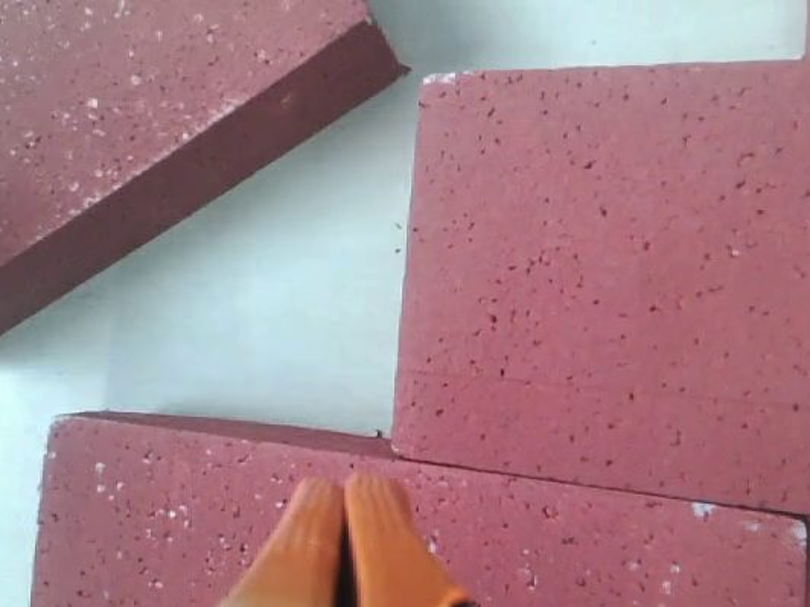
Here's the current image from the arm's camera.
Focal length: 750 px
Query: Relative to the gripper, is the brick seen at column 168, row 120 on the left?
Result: Yes.
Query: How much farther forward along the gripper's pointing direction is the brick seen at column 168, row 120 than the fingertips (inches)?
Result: Roughly 6.4 inches.
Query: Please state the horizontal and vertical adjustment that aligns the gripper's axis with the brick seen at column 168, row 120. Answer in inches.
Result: 2.3 inches to the left and 2.0 inches up.
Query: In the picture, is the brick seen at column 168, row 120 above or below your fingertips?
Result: Above.
